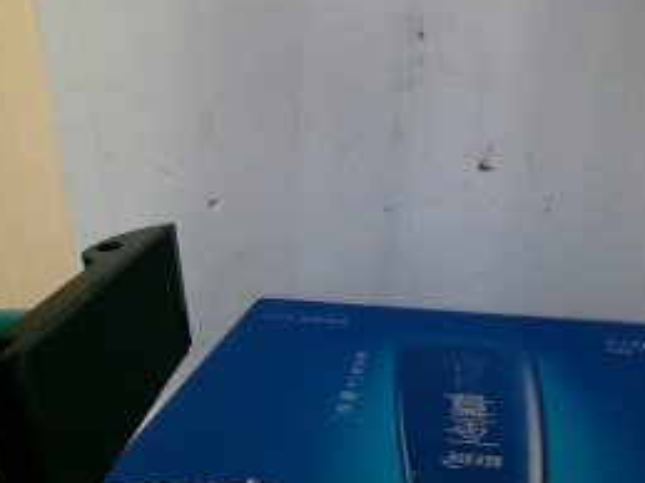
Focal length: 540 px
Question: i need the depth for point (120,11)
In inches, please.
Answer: 11.8 in.

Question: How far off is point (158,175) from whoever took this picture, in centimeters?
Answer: 32.3 cm.

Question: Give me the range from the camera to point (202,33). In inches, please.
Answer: 11.6 in.

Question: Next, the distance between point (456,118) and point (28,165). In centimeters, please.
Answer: 26.5 cm.

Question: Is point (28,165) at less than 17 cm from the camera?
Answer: No.

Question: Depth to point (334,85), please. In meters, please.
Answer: 0.287 m.

